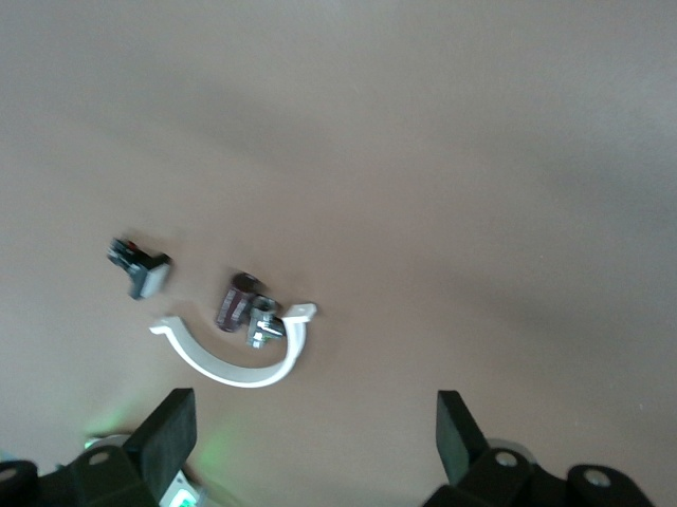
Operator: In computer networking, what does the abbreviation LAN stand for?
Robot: Local area network
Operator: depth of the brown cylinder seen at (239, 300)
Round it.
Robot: 16 inches.
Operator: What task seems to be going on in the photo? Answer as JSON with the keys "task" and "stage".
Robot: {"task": "picking up small parts from a flat surface", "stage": "gripper open, nothing held"}
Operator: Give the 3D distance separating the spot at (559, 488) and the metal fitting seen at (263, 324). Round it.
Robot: 14 inches.
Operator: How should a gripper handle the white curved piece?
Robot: Grip it gently around the middle of its curve, taking care not to knock the small parts next to it.
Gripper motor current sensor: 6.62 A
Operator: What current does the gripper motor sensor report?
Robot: 6.62 A
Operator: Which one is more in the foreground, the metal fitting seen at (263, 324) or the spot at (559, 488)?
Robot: The spot at (559, 488).
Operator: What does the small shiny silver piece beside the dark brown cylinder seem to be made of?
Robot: Metal
